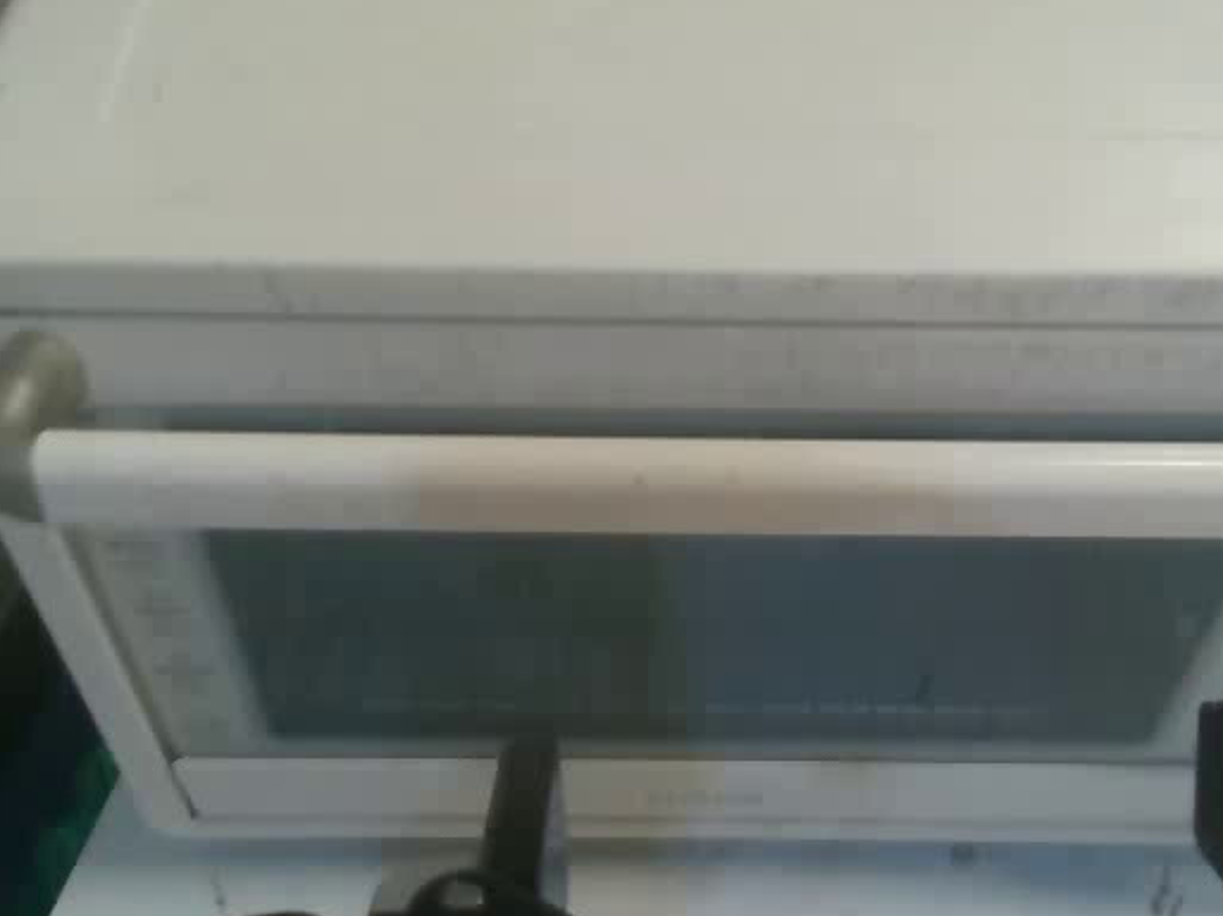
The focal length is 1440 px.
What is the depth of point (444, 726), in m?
0.51
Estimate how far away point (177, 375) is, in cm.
37.8
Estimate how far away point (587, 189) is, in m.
0.37
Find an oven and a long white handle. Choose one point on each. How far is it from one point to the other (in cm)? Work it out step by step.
Oven: pixel (659, 141), depth: about 38.7 cm
Long white handle: pixel (685, 487), depth: about 33.7 cm
Offset across the image: about 9.4 cm
Depth offset = 38.7 - 33.7 = 5.0 cm
Total distance = sqrt(offset across the image^2 + depth offset^2) = sqrt(9.4^2 + 5.0^2) = 10.6 cm
